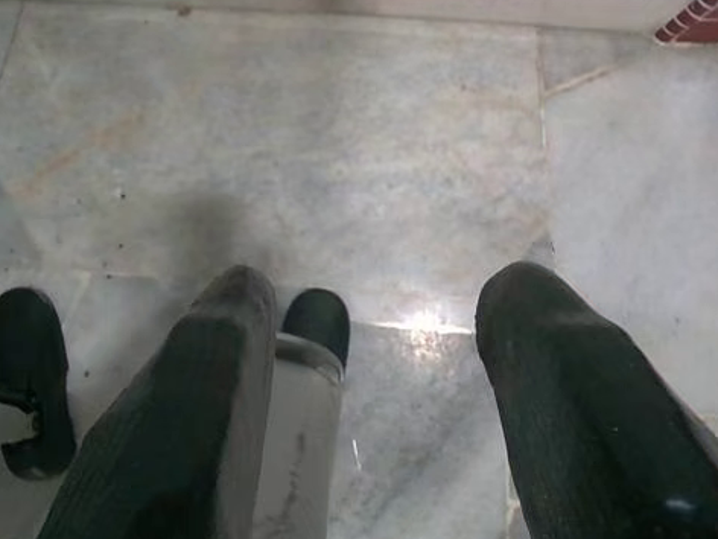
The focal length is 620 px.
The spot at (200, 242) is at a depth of 65.1 cm.
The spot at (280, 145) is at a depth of 65.8 cm.
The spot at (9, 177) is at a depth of 64.9 cm.
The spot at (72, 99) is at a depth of 65.4 cm.
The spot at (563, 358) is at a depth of 7.3 cm.
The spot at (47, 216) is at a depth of 64.8 cm.
